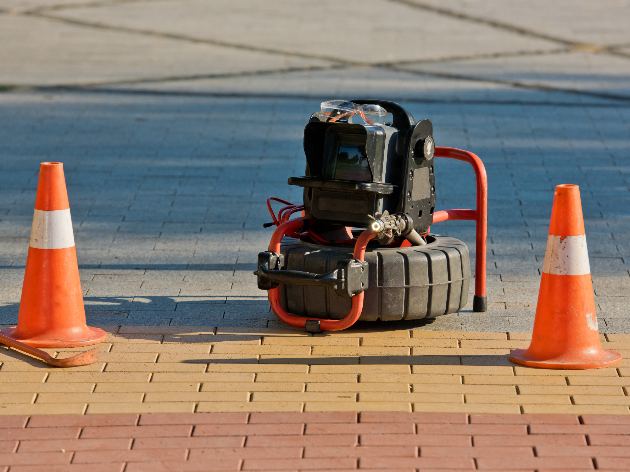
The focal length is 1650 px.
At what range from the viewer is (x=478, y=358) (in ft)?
26.6

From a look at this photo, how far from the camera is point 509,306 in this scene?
31.6 ft

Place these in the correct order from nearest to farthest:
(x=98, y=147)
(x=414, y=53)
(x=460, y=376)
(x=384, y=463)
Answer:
1. (x=384, y=463)
2. (x=460, y=376)
3. (x=98, y=147)
4. (x=414, y=53)

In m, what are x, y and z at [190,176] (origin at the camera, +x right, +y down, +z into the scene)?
(-1.18, -0.57, 15.63)

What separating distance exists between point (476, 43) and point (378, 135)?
20.1m

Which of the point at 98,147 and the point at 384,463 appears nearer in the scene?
the point at 384,463

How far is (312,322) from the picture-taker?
863 centimetres

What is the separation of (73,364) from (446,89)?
1508 cm

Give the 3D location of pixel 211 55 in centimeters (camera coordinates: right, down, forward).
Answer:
(-165, -287, 2615)

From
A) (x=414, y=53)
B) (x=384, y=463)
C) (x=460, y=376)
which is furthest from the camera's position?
(x=414, y=53)

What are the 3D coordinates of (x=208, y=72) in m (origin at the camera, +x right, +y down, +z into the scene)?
(-1.56, -2.40, 24.13)

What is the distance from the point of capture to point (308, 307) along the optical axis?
8.82 m

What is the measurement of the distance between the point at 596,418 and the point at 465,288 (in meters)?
2.35

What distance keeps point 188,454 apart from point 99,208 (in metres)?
7.68

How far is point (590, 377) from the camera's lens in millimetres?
7590

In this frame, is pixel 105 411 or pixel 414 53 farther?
pixel 414 53

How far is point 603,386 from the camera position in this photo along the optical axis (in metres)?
7.39

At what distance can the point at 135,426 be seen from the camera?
6.67 meters

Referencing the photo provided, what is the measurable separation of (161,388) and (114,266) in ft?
12.3

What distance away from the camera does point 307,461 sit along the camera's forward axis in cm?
613

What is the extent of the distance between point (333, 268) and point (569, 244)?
133 centimetres

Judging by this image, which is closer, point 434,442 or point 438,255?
point 434,442

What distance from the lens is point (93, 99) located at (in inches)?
838
